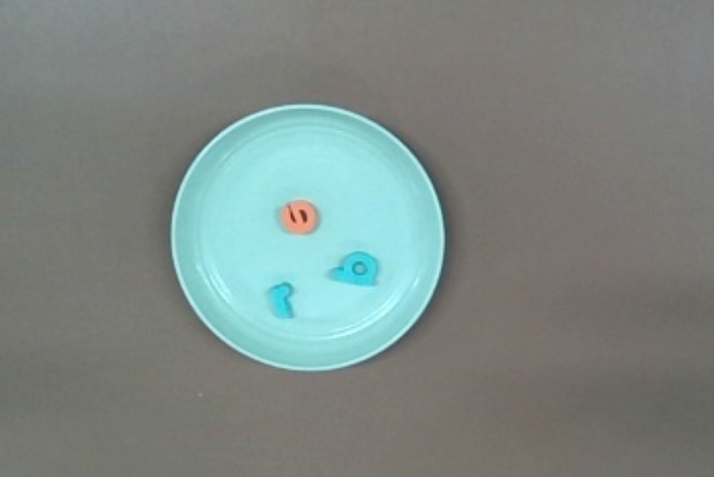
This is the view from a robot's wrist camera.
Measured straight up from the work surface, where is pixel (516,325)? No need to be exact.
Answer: 0 centimeters
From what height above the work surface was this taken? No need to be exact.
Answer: 58 centimeters
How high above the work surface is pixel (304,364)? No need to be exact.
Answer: 2 centimeters
